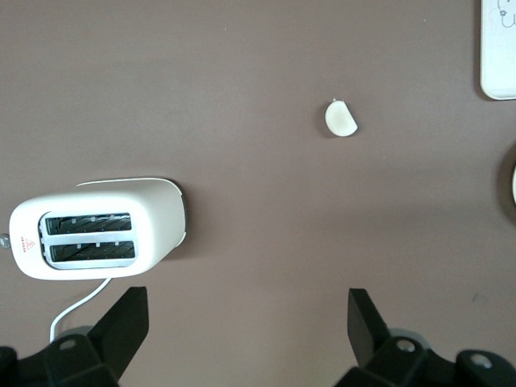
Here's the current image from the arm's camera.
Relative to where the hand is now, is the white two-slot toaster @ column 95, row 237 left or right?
left
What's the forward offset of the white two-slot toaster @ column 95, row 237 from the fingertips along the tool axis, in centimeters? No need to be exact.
34cm
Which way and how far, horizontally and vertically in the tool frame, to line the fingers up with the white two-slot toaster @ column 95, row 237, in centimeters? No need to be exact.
25cm left, then 5cm down
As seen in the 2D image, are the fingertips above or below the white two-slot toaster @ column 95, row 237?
below
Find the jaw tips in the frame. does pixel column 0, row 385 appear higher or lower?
lower
